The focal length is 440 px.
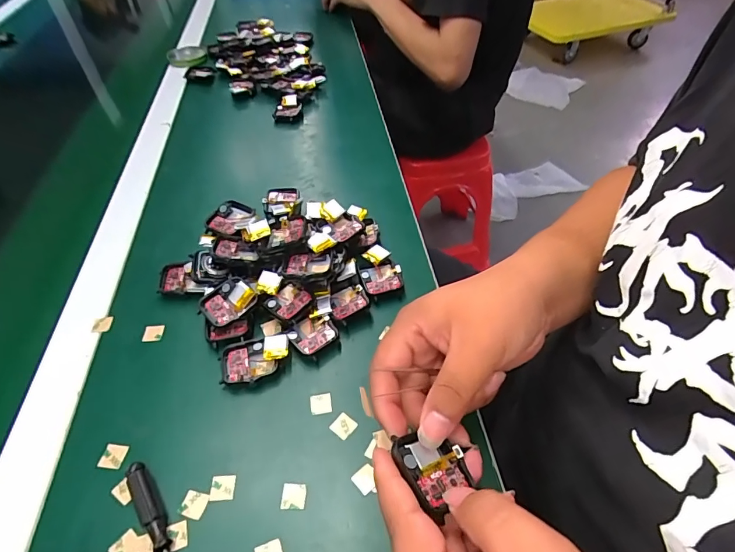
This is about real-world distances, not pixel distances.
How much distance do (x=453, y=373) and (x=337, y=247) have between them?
19.6 cm

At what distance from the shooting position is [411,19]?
2.621 ft

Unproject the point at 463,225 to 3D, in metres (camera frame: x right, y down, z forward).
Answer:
(0.337, -0.176, 1.512)

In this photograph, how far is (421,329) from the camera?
268mm

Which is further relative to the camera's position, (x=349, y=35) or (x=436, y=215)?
(x=436, y=215)

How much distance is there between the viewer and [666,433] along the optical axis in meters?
0.213

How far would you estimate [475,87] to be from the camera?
916mm

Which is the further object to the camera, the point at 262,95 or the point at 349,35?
the point at 349,35

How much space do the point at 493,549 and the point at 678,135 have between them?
26.2cm

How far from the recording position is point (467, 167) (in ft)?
3.695

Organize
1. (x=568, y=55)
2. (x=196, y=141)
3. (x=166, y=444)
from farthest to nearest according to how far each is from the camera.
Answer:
(x=568, y=55)
(x=196, y=141)
(x=166, y=444)

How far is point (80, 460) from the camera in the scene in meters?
0.306

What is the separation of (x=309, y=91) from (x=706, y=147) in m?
0.556

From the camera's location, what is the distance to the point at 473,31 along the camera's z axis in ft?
2.497

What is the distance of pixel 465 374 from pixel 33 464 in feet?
0.981

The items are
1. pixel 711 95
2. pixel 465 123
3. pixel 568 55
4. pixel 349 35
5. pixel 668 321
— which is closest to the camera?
pixel 668 321

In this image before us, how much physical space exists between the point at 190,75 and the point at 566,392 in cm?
72.2

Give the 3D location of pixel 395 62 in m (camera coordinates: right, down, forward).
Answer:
(0.060, -0.451, 0.922)

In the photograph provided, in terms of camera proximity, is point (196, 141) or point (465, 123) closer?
point (196, 141)

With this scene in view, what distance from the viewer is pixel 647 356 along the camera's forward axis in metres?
0.230

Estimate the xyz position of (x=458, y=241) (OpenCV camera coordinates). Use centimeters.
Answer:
(31.0, -11.7, 147.0)

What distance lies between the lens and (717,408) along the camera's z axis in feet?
0.605
